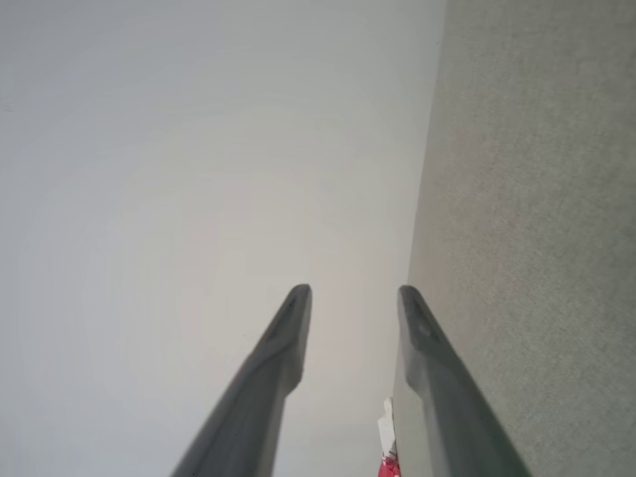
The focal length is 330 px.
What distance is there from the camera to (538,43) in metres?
0.162

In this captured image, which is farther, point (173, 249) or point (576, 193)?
point (173, 249)

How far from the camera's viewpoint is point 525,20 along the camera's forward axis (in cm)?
17.3

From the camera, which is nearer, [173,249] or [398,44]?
[398,44]

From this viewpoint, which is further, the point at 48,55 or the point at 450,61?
the point at 48,55

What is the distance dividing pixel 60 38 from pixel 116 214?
280mm

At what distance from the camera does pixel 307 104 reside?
530 millimetres

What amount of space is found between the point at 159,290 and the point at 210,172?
274mm

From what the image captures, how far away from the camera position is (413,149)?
0.554 m

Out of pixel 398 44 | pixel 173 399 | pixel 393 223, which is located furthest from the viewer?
pixel 173 399

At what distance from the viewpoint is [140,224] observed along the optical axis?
63.6 cm

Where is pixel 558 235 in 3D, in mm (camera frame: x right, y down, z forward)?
(120, -1, 152)

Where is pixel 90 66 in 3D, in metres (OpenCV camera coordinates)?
(-0.339, -0.257, 0.512)

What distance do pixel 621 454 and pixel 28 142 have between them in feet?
2.526

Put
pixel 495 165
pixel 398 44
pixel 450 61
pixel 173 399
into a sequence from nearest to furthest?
1. pixel 495 165
2. pixel 450 61
3. pixel 398 44
4. pixel 173 399

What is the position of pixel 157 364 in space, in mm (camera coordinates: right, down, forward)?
(-371, 294, 798)

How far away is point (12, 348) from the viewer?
2.447 ft

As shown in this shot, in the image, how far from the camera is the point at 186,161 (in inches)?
22.92

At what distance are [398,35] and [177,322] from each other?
686mm

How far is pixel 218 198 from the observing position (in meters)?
0.615

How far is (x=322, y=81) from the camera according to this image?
1.680 feet

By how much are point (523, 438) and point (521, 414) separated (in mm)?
17

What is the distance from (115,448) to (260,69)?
1.045 meters
